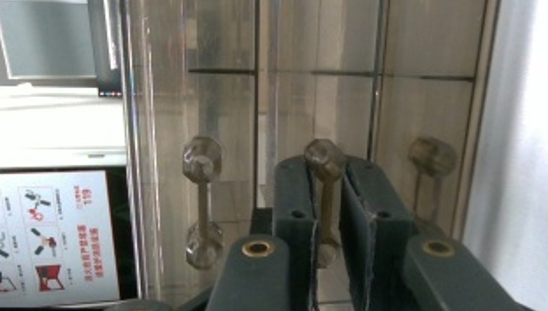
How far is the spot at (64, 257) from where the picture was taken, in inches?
It's about 53.2 inches away.
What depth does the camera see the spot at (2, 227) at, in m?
1.293 meters from the camera.
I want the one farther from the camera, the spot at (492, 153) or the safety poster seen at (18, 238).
The safety poster seen at (18, 238) sits farther back.
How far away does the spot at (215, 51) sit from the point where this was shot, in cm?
About 9.7 centimeters from the camera.
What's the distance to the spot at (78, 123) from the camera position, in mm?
Depth: 1288 millimeters.
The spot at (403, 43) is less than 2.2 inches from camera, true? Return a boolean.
False
